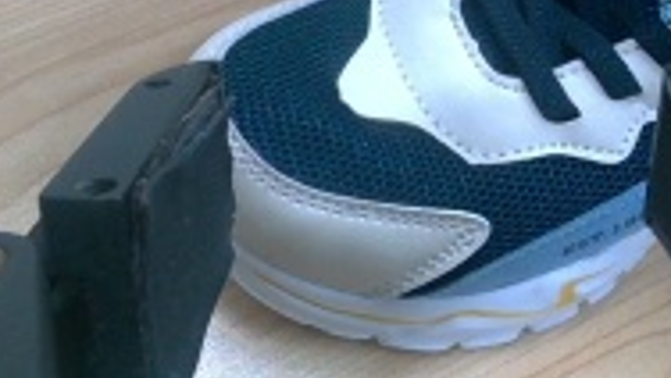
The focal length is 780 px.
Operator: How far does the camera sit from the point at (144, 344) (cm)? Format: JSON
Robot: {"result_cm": 8.1}
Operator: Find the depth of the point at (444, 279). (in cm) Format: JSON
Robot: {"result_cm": 15.6}
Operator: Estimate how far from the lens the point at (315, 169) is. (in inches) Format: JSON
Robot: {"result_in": 6.0}
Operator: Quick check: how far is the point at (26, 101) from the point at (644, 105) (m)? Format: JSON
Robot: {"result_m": 0.147}
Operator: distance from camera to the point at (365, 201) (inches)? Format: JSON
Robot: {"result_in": 6.0}
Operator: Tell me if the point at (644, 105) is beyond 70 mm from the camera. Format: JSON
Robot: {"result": true}
